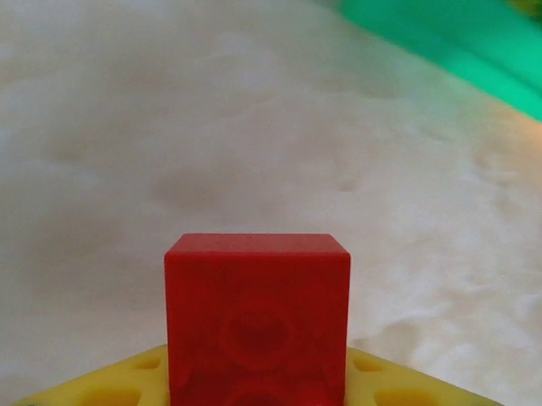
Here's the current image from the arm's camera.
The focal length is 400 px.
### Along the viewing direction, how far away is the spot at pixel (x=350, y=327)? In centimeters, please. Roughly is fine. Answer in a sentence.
Relative to the camera, the spot at pixel (x=350, y=327) sits at a depth of 17 cm.

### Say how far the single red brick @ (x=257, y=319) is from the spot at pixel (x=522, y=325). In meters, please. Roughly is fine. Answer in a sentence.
Between the single red brick @ (x=257, y=319) and the spot at pixel (x=522, y=325), the distance is 0.21 m.

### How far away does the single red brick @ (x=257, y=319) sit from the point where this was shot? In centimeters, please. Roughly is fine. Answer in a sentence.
The estimated depth of the single red brick @ (x=257, y=319) from the camera is 7 cm.

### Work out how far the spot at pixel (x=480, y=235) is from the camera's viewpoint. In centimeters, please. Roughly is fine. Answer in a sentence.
Seen from the camera, the spot at pixel (x=480, y=235) lies at a depth of 21 cm.

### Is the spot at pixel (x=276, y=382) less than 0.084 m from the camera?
yes

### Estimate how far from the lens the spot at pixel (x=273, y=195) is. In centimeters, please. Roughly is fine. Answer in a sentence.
The camera is separated from the spot at pixel (x=273, y=195) by 16 cm.

